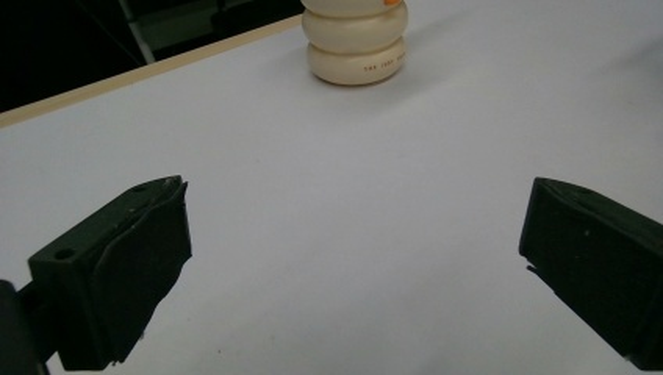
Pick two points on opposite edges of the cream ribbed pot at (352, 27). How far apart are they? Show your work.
Physical span ≈ 8.9 cm
Edge pixels: (310, 42), (402, 42)
Span in the image = 402 − 310 = 92 px
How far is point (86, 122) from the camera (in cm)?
33.5
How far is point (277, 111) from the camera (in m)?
0.317
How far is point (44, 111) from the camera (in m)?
0.396
